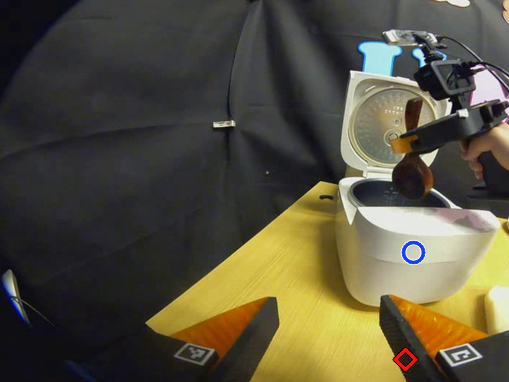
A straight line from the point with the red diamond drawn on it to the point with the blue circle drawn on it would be 0.207 m long.
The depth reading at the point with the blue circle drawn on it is 0.229 m.
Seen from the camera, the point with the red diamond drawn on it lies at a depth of 0.066 m.
